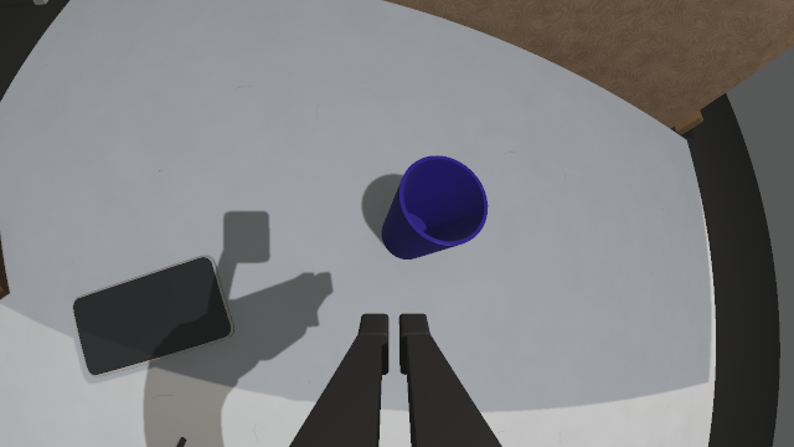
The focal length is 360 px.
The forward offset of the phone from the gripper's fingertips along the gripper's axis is 10.8 cm.
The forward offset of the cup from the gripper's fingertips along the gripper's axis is 19.3 cm.
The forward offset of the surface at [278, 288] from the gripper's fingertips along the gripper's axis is 15.6 cm.
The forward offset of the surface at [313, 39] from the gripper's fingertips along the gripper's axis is 28.9 cm.
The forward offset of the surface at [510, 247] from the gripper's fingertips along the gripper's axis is 23.2 cm.
